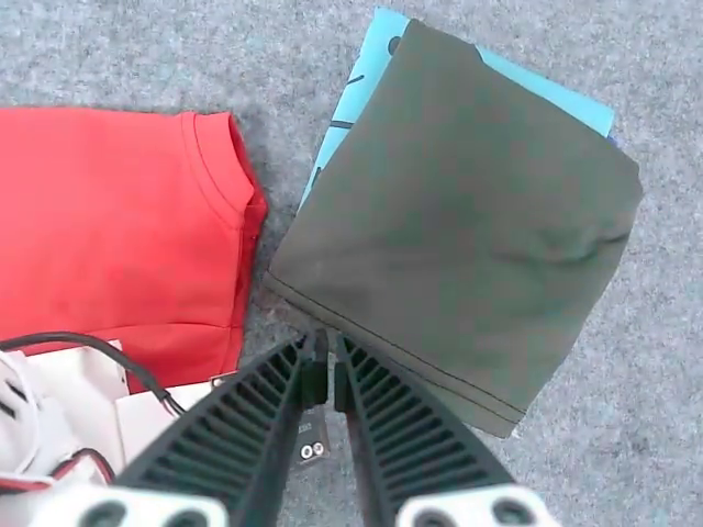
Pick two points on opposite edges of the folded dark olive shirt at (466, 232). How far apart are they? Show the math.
Physical size ≈ 16.8 cm
Edges: (313, 168), (603, 290)
Size in pixels = √((603 - 313)² + (290 - 168)²) = 315 px
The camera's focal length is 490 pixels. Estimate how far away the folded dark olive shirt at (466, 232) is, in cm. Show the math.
Depth = focal length × physical size / size in pixels = 490 × 16.8 / 315 = 26.1 cm
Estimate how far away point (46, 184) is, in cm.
26.3
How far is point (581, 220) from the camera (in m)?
0.263
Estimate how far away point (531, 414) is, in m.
0.320
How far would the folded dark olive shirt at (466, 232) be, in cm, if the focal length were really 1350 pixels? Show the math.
Depth = focal length × physical size / size in pixels = 1350 × 16.8 / 315 = 72.0 cm
